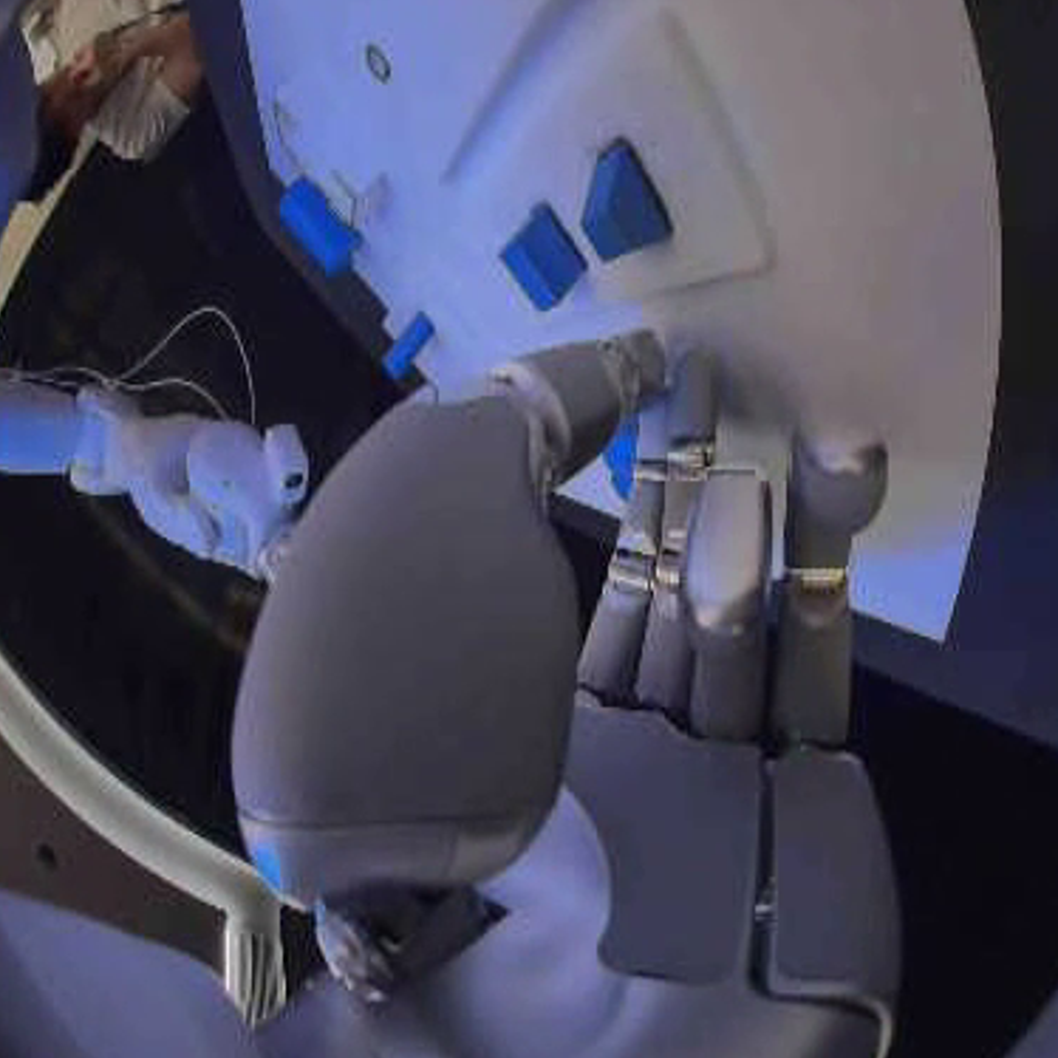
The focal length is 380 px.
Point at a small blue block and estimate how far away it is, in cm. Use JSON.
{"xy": [623, 213], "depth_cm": 7.9}
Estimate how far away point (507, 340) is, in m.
0.204
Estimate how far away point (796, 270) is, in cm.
7.9
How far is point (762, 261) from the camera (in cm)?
7.8
